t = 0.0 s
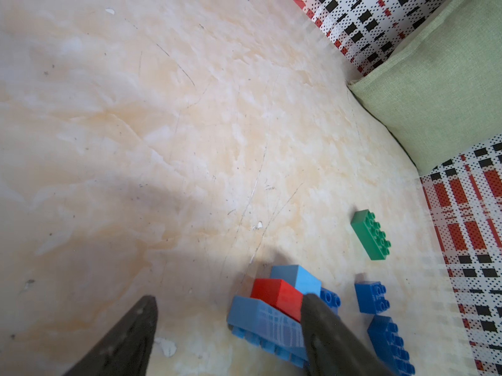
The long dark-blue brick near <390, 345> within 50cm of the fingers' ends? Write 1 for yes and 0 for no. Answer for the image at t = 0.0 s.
1
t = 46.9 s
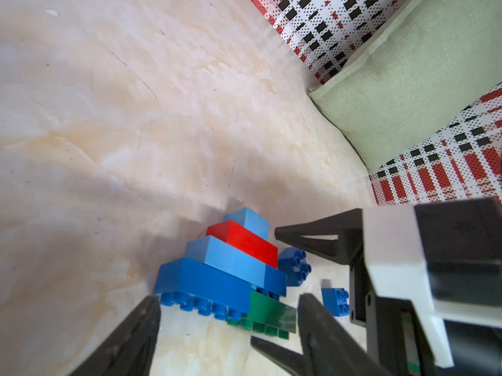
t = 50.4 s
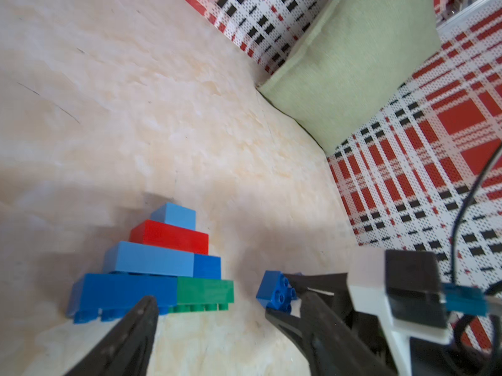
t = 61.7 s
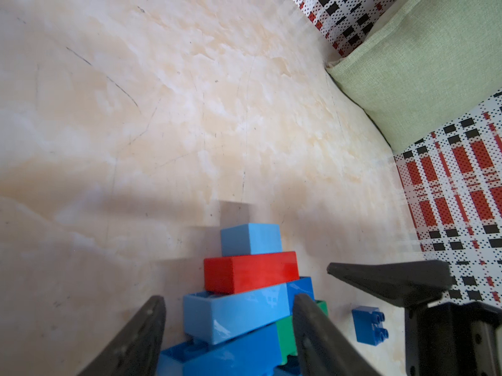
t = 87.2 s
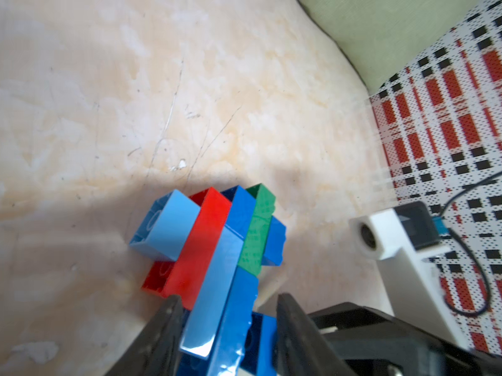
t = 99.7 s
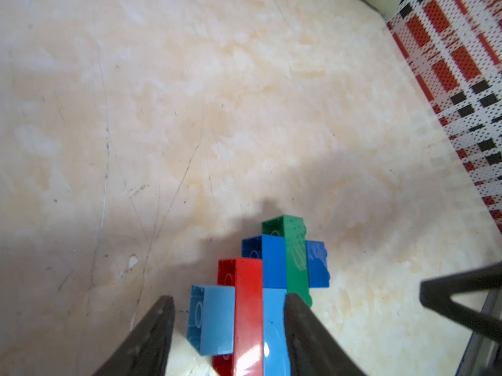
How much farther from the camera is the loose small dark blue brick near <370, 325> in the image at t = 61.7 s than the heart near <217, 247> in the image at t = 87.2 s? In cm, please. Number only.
10.6
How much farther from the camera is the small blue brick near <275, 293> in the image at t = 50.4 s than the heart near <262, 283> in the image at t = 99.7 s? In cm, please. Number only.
7.9
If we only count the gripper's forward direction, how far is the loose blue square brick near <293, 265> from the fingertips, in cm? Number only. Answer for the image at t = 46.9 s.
10.4
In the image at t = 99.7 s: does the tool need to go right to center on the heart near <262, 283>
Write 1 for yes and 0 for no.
1
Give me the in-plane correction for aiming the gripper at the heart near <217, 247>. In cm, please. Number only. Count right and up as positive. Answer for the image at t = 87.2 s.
-0.6, +0.0
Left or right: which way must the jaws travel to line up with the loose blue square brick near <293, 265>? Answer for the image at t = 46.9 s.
right
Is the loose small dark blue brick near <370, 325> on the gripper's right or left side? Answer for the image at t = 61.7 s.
right
